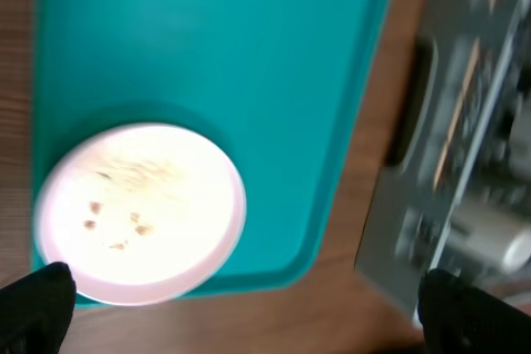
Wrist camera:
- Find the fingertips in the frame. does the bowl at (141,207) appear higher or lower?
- Higher.
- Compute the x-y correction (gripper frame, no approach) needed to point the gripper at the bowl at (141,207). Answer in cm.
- Left: 10.1 centimeters and down: 12.4 centimeters.
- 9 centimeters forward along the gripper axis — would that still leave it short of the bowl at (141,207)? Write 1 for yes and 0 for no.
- 1
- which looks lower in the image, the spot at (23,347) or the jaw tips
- The spot at (23,347).
